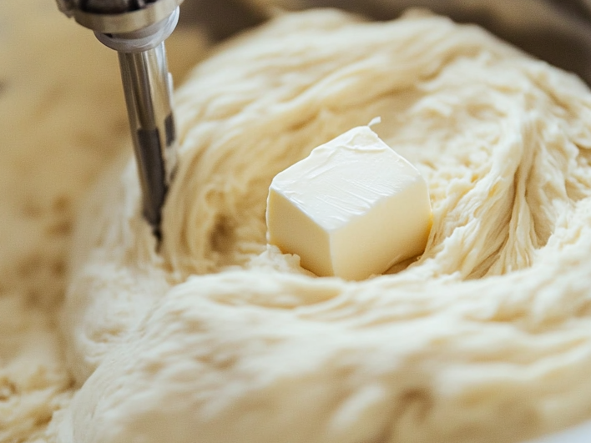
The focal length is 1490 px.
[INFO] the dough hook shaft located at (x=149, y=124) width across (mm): 11
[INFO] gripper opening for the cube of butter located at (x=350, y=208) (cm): 3.5
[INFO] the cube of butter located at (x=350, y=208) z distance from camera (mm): 351
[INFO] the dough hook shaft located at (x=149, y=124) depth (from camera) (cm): 37.3
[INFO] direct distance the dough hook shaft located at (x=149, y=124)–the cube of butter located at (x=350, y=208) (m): 0.057
